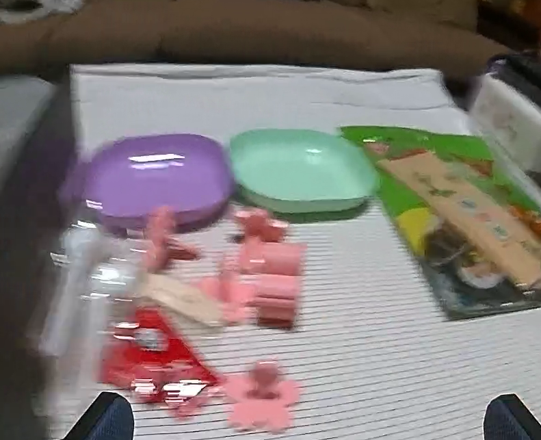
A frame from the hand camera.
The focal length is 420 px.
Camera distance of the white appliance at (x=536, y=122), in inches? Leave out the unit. 16.7
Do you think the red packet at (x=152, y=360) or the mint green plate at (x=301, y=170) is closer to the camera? red packet
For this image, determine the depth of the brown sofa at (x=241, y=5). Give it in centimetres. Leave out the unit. 112.4
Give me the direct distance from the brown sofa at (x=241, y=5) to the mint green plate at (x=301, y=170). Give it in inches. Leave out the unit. 36.7
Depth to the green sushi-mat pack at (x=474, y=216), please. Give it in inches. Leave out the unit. 14.5
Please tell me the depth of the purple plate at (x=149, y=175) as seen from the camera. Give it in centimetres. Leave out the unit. 36.8
